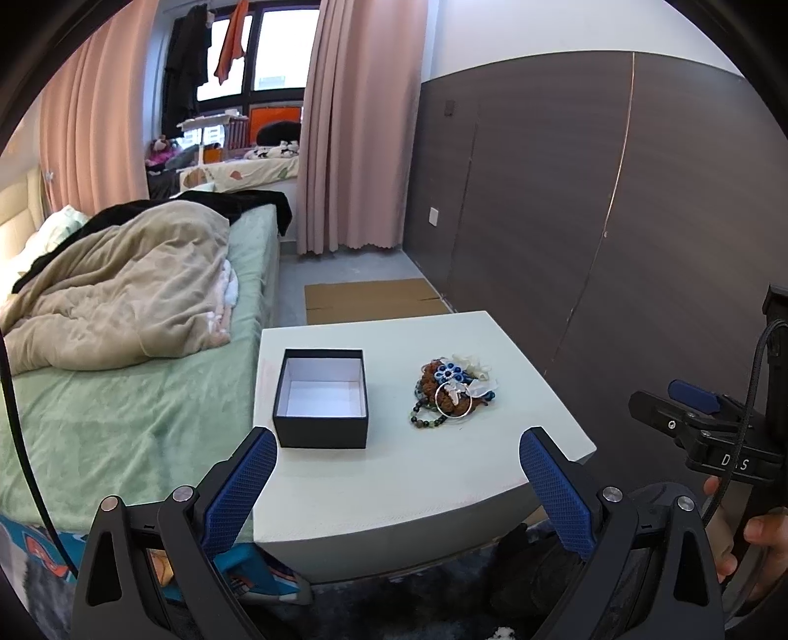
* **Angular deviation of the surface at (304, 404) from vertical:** 89 degrees
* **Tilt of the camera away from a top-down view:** 57 degrees
